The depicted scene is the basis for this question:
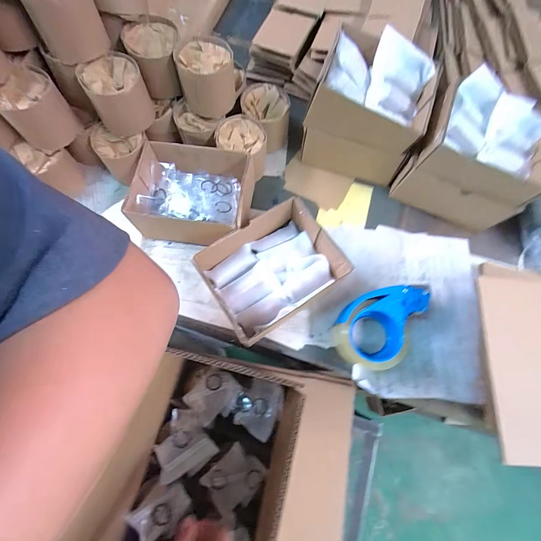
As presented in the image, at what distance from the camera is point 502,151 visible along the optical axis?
484 mm

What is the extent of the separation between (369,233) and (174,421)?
49.9 centimetres

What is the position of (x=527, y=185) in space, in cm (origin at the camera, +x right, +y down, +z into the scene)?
(39.3, -13.0, 45.0)

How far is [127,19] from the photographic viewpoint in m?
0.483

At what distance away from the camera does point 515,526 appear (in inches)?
42.95

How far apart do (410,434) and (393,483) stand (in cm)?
18.4

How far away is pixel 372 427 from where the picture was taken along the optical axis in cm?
91.2

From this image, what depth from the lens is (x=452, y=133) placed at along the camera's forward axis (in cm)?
47.3

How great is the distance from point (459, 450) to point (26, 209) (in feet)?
4.928

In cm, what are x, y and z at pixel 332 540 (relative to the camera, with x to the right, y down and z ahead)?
(12.0, 52.1, 57.0)

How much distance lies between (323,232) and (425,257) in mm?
215

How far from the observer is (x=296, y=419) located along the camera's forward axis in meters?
0.353

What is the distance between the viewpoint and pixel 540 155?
19.50 inches

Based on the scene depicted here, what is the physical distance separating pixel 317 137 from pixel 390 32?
0.604 feet

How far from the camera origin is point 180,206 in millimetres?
513

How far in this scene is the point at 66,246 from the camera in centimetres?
14.0

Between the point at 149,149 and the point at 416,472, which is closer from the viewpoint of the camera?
the point at 149,149

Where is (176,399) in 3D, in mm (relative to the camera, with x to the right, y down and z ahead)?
(-183, 251, 577)

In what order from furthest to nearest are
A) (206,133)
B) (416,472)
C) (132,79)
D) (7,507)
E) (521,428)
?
1. (416,472)
2. (206,133)
3. (132,79)
4. (521,428)
5. (7,507)

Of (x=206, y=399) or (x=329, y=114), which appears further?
(x=206, y=399)

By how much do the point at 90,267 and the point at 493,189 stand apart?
570 mm

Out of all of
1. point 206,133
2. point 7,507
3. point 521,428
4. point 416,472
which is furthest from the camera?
point 416,472

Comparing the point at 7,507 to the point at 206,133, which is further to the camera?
the point at 206,133
